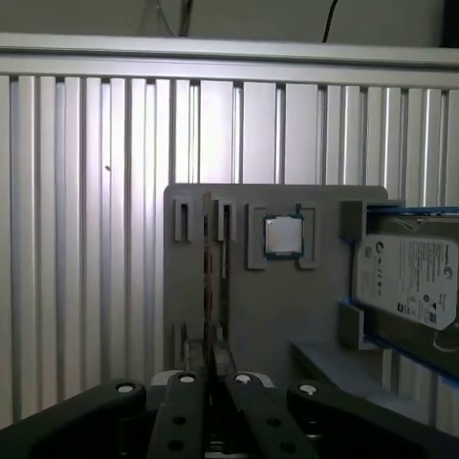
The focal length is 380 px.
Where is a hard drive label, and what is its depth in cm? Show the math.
Location: (406, 276)
Edges: (403, 317), (410, 237)
Apparent span = sqrt((410 - 403)**2 + (317 - 237)**2) = 80 px
Real span ~ 5.7 cm
Depth = focal length * real span / apparent span = 380 * 5.7 / 80 = 27.1 cm
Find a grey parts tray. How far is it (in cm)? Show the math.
Location: (284, 300)
Edges: (273, 380), (275, 185)
Apparent span = sqrt((275 - 273)**2 + (380 - 185)**2) = 195 px
Real span ~ 17.5 cm
Depth = focal length * real span / apparent span = 380 * 17.5 / 195 = 34.1 cm
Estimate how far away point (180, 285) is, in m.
0.332
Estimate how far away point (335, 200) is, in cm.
33.6
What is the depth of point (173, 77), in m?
0.333
